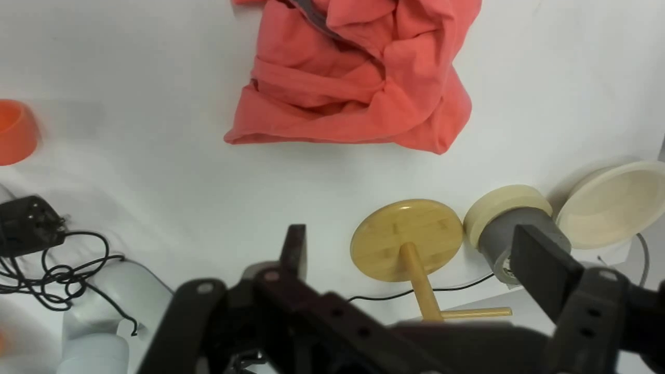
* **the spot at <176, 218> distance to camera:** 49.3 cm
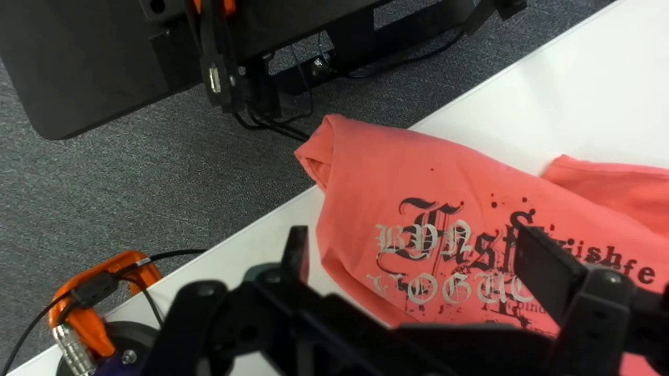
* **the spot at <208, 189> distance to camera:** 111.0 cm
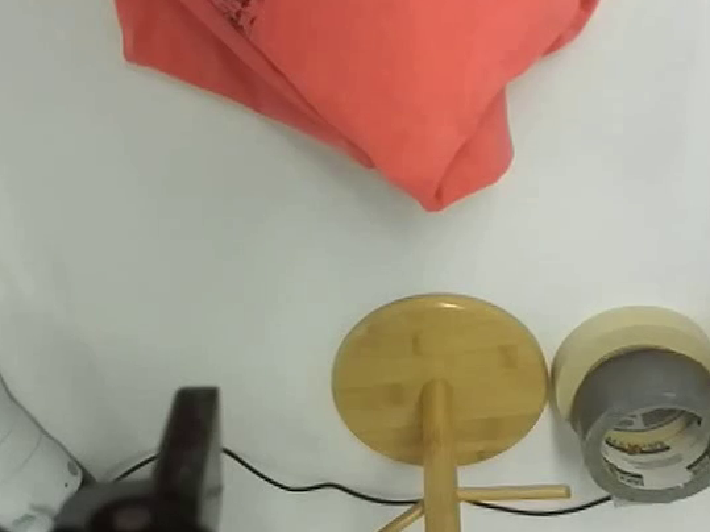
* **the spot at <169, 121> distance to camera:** 65.7 cm
